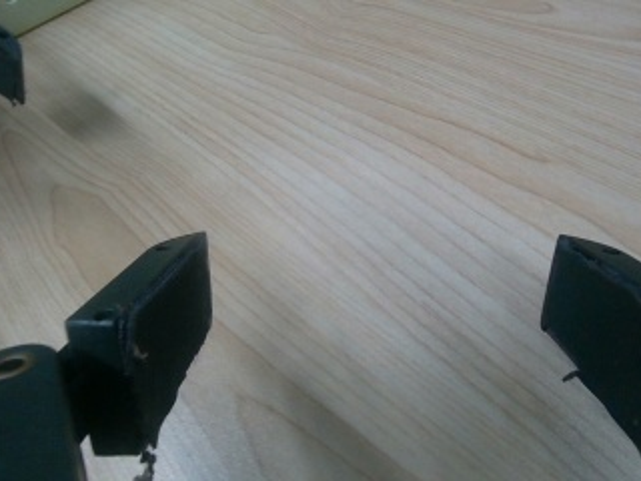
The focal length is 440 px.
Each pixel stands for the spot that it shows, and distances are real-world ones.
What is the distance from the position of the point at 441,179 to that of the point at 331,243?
0.047m

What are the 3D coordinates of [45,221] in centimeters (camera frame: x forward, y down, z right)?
(17.4, -0.8, -10.8)

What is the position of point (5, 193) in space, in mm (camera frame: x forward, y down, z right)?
(186, -20, -133)

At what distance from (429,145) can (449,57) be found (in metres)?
0.058

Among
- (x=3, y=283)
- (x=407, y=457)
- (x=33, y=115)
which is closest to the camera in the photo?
(x=407, y=457)

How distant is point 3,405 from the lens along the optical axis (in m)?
0.054

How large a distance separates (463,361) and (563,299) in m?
0.037

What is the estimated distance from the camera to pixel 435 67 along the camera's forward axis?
194 millimetres

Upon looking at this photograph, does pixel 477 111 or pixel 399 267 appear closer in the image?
pixel 399 267

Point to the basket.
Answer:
[51,9]

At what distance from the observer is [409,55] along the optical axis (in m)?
0.202

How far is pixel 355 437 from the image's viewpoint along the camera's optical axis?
0.112 metres

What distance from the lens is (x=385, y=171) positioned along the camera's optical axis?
162mm

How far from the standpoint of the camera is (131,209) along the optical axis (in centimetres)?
17.1

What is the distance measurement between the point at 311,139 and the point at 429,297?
0.275ft

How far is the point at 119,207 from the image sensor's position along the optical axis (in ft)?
0.565

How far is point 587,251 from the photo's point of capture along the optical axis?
0.084 metres

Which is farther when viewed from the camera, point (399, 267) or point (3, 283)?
point (3, 283)
